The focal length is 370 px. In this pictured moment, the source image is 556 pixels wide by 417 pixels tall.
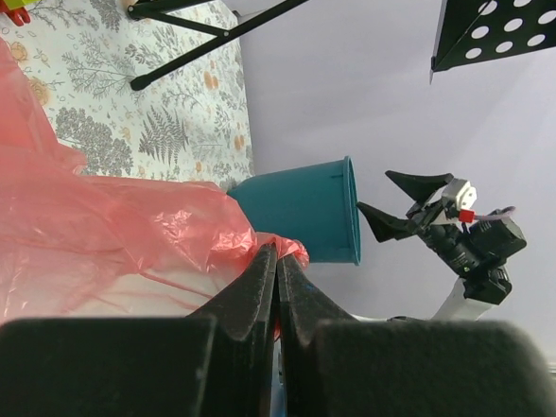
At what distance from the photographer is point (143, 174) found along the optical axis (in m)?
0.523

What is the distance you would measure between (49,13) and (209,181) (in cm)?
37.9

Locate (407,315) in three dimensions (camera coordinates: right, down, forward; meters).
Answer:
(0.362, 0.300, 1.033)

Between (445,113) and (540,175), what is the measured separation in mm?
276

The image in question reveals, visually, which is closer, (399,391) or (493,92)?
(399,391)

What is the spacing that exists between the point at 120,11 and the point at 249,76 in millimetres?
610

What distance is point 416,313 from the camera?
102.8 cm

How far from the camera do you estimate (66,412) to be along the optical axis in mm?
29

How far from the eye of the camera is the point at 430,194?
0.647 meters

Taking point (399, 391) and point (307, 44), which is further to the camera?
point (307, 44)

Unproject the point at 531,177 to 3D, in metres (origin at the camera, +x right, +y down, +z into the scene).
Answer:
(0.637, -0.078, 0.917)

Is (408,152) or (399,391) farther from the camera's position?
(408,152)

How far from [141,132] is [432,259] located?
0.814 m

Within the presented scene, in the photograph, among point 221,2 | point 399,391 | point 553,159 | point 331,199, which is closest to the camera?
point 399,391

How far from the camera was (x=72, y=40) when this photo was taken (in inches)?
16.42

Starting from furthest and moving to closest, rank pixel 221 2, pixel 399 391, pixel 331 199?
pixel 221 2 → pixel 331 199 → pixel 399 391

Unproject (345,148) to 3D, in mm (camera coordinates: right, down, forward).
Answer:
(188, -166, 1032)

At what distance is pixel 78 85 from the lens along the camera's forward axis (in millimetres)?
420

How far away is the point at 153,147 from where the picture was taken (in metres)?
0.550

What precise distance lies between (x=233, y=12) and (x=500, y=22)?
2.087ft

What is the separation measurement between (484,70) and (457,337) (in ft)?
3.553

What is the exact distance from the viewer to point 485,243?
22.86 inches

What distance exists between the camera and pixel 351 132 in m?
1.024
